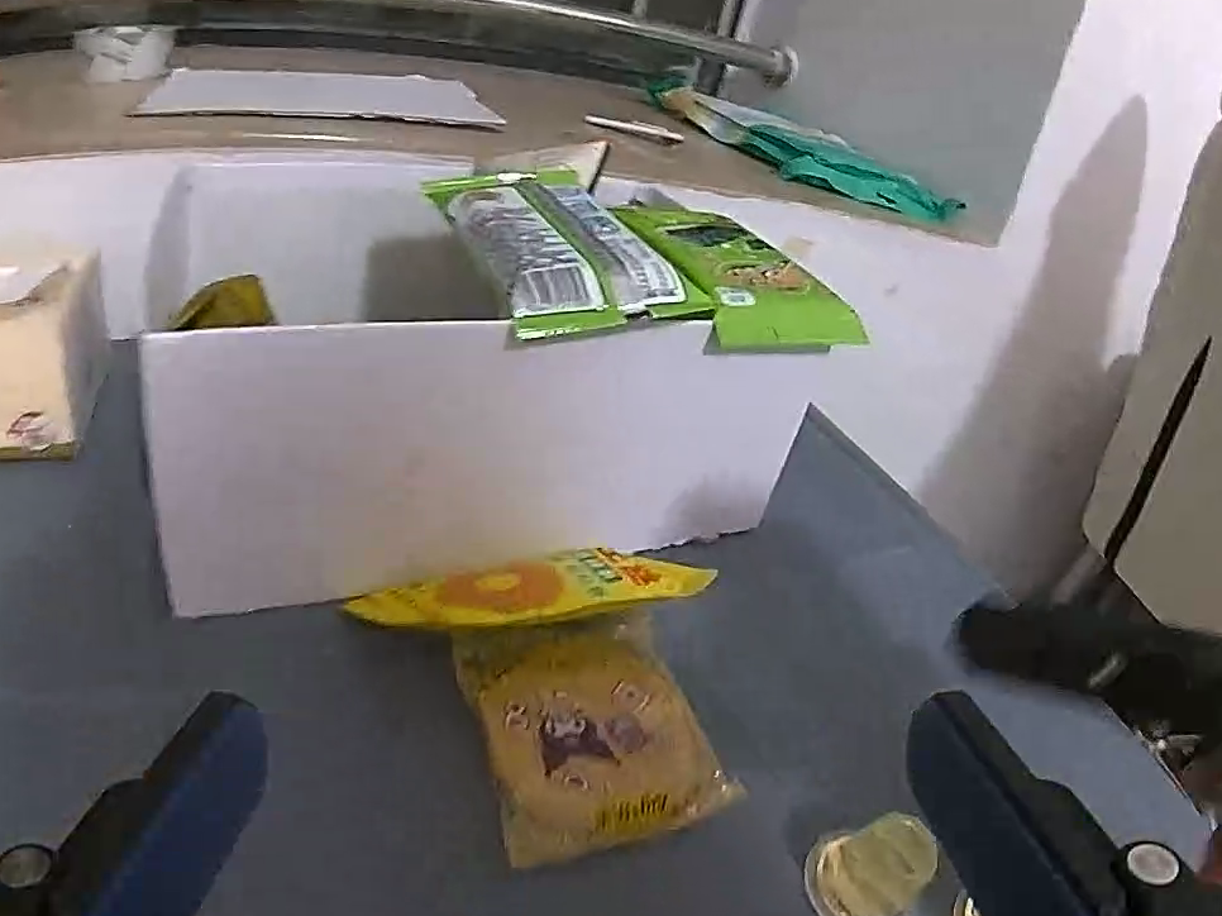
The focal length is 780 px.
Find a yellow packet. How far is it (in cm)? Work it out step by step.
Position in the image: (576, 581)
Endpoints: (379, 623), (675, 564)
Size in pixels = sqrt((675 - 379)**2 + (623 - 564)**2) = 302 px
Actual size ~ 11.5 cm
Distance = focal length * actual size / size in pixels = 780 * 11.5 / 302 = 29.7 cm
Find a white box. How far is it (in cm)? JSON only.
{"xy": [378, 438], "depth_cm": 25.4}
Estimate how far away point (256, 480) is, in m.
0.242
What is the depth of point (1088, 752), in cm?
30.9
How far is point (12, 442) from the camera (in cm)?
29.0
